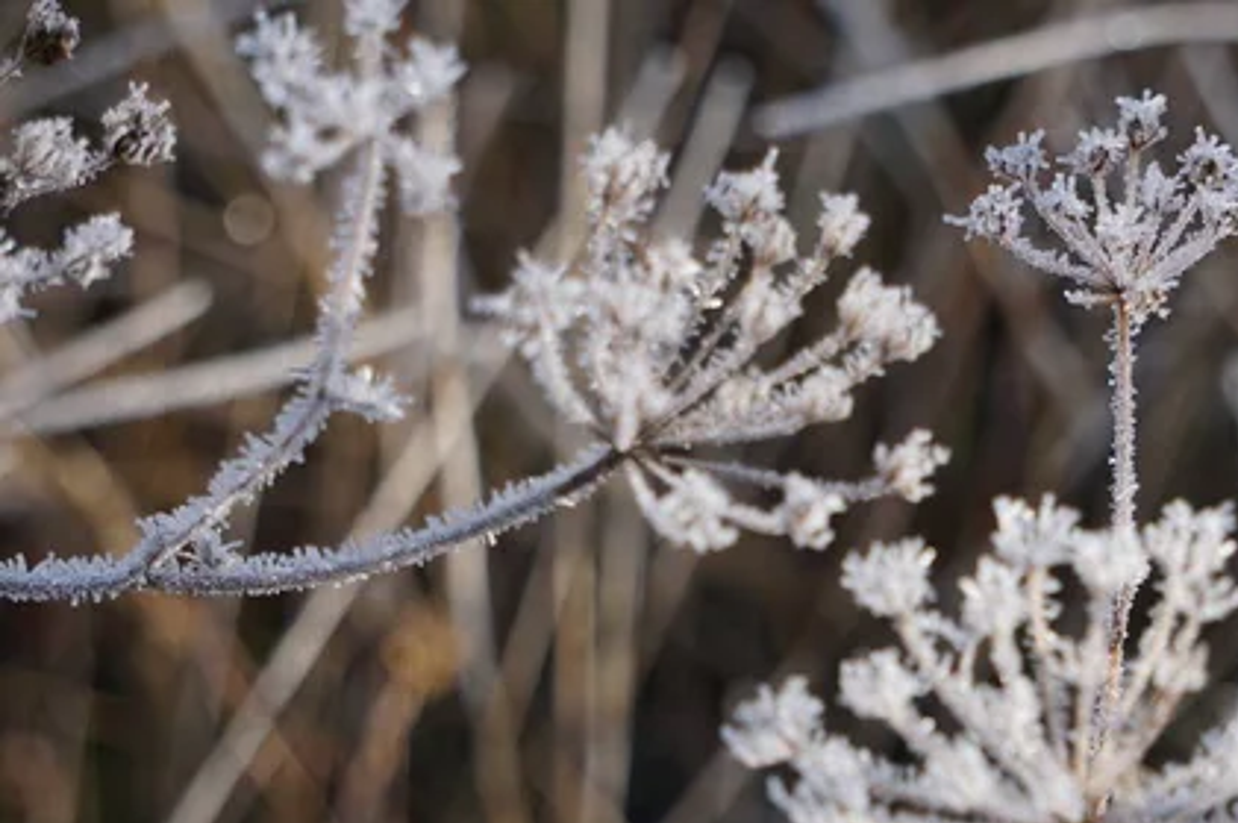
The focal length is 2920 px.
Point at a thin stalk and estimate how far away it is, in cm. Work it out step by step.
Location: (1121, 527)
Edges: (1098, 809), (1121, 298)
Size in pixels = √((1121 − 1098)² + (809 − 298)²) = 512 px
True size ≈ 5.0 cm
Distance = focal length × true size / size in pixels = 2920 × 5.0 / 512 = 28.5 cm
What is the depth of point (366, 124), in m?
0.252
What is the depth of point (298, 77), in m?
0.252
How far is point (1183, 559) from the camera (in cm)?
28.8
